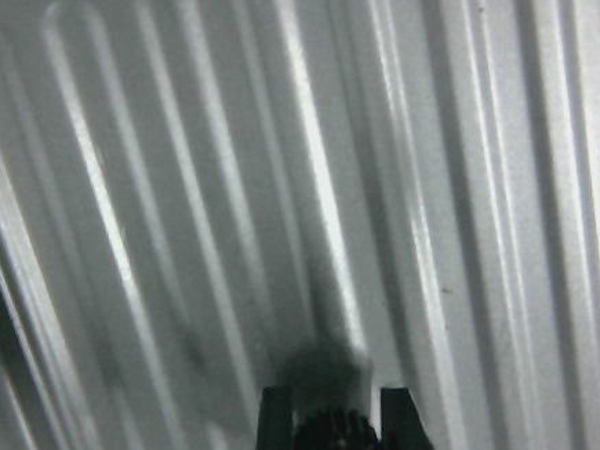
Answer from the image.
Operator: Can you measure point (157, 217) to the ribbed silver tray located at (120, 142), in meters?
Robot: 0.019 meters
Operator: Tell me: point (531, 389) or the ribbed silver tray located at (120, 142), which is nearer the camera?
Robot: the ribbed silver tray located at (120, 142)
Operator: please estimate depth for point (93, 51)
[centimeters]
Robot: 13.7 centimeters
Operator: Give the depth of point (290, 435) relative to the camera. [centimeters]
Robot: 13.1 centimeters
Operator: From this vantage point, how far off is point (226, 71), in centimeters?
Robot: 14.0 centimeters
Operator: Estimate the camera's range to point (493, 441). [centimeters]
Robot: 17.2 centimeters
